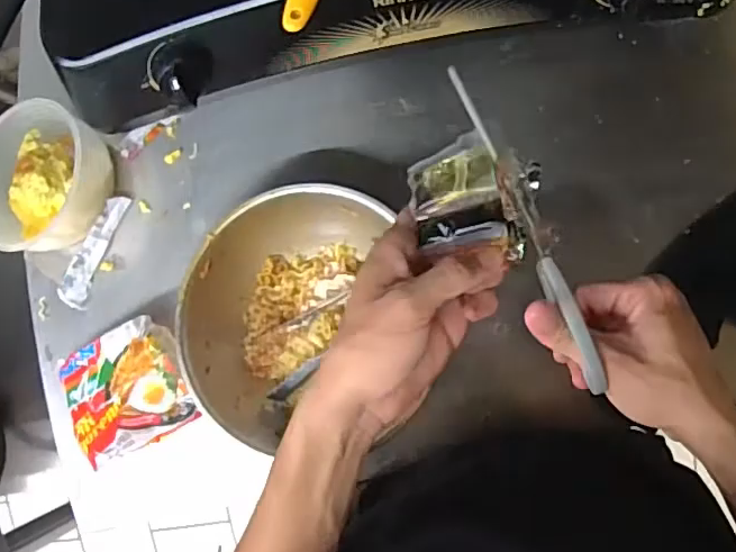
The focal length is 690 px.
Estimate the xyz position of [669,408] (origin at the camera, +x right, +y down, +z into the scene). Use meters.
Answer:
(0.161, 0.070, 0.341)

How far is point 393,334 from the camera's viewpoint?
36.6 cm

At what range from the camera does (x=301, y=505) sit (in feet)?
1.221

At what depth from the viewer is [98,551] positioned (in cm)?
135.5

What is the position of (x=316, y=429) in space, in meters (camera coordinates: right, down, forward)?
(-0.030, 0.082, 0.373)

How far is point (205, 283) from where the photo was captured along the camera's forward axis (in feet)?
1.708

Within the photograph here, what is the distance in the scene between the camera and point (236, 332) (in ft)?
1.790

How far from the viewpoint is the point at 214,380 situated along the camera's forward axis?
1.697 ft

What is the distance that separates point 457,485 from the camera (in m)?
0.426

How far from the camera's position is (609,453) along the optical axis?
1.399 feet

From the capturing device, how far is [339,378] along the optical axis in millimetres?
370
